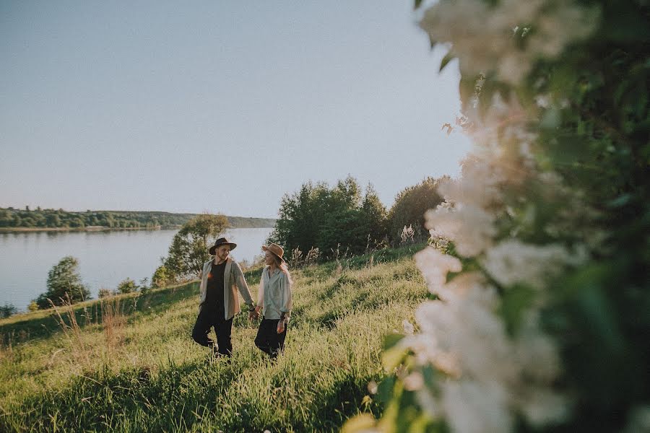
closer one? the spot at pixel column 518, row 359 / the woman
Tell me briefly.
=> The nearer one is the spot at pixel column 518, row 359.
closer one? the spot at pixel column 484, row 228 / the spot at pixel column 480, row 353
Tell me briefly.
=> The nearer one is the spot at pixel column 480, row 353.
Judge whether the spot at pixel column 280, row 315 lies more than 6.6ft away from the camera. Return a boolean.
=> true
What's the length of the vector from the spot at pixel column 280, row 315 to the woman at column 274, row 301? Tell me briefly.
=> 0.8ft or so.
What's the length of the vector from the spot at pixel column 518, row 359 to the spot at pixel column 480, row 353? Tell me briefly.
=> Close to 0.4ft.
